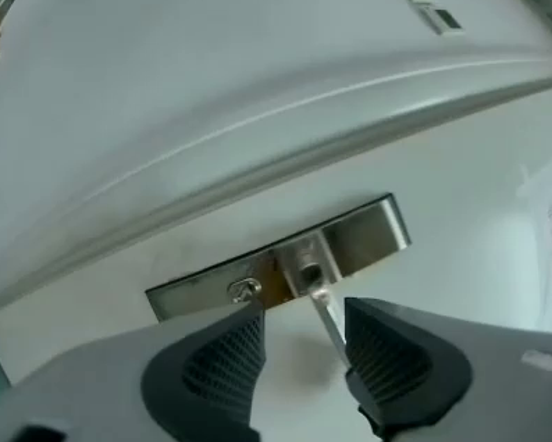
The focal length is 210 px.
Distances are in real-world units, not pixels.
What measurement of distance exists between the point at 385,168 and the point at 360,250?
106 mm

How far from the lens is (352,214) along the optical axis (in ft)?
0.75

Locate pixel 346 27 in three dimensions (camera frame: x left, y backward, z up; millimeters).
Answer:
(-111, -252, 322)

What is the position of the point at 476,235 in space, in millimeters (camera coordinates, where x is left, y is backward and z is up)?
(-284, -224, -27)

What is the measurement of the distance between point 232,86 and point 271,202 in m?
0.18

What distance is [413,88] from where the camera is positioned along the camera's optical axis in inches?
9.29

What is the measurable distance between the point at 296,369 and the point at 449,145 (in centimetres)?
36.6

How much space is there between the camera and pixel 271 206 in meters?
0.24

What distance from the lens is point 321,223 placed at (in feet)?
0.76

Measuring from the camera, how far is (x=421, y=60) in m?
0.24

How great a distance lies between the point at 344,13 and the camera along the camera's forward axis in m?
0.25

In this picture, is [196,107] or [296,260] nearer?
[296,260]

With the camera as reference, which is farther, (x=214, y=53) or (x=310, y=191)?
(x=214, y=53)

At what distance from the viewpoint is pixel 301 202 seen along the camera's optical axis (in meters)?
0.23

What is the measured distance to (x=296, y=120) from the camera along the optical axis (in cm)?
24.6

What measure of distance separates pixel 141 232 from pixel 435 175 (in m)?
0.39

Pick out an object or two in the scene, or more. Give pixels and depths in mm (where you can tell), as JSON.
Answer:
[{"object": "steel lock plate", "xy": [276, 262], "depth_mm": 229}, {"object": "small key", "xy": [244, 292], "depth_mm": 230}, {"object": "lever", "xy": [327, 323]}]
